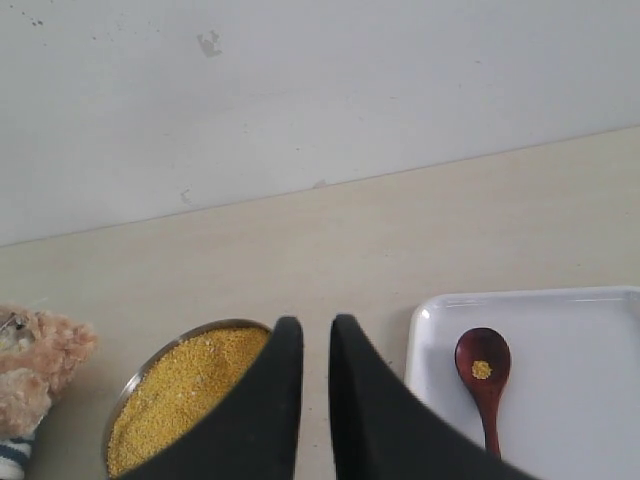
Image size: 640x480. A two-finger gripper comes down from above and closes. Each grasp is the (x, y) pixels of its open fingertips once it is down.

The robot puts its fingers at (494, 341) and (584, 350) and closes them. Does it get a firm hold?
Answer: No

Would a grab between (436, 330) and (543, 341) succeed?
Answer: No

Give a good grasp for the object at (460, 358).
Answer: [[452, 389], [526, 361]]

